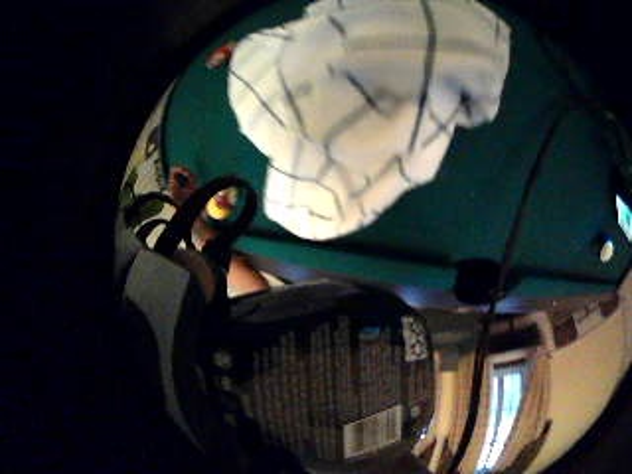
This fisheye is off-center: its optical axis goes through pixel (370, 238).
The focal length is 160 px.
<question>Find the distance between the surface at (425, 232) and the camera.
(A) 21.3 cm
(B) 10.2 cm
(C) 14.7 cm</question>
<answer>(A) 21.3 cm</answer>
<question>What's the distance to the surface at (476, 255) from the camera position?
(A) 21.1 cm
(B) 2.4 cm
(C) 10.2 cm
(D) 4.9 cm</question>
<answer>(A) 21.1 cm</answer>
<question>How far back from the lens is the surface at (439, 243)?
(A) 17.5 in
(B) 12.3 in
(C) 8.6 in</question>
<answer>(C) 8.6 in</answer>
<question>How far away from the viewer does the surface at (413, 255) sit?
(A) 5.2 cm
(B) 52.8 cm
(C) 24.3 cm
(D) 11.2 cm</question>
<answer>(C) 24.3 cm</answer>
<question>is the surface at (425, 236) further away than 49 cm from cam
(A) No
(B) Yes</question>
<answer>(A) No</answer>
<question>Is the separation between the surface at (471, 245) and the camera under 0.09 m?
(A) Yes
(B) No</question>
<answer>(B) No</answer>
